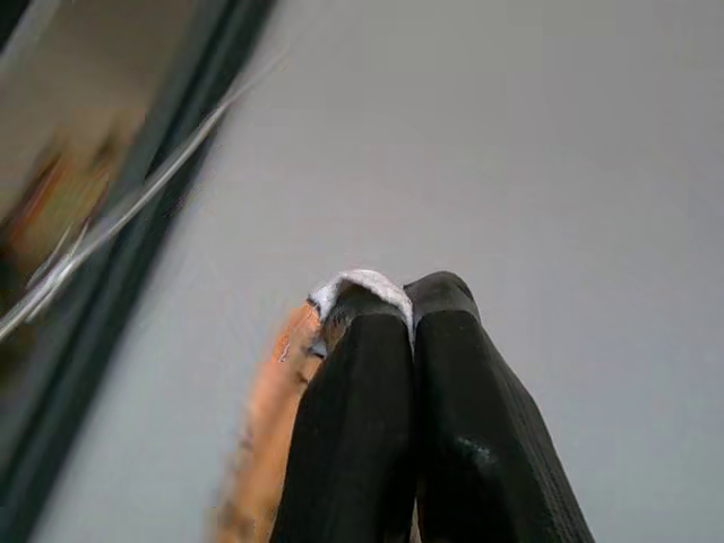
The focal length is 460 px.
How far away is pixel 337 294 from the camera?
0.309ft

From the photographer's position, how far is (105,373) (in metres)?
0.585

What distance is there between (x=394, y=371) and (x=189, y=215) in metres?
0.613

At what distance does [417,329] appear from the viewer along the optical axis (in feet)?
0.253

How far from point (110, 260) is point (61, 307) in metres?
0.079

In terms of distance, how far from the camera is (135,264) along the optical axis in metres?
0.606

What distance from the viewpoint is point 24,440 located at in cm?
53.7

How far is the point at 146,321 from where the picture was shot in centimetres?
58.7

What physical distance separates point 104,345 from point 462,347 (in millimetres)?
623

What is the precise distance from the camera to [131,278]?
1.968 feet

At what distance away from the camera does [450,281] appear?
0.300 ft

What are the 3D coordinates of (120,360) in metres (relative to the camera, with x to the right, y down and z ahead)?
(-0.315, 0.122, 0.583)

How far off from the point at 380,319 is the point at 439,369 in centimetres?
1.4

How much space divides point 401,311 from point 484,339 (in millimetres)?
16

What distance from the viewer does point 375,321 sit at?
7.5 centimetres

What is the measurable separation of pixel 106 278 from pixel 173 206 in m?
0.132

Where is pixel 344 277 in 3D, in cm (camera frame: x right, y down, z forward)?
(-0.4, 0.3, 9.8)

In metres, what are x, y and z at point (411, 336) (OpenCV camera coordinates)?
(0.008, 0.012, 0.078)
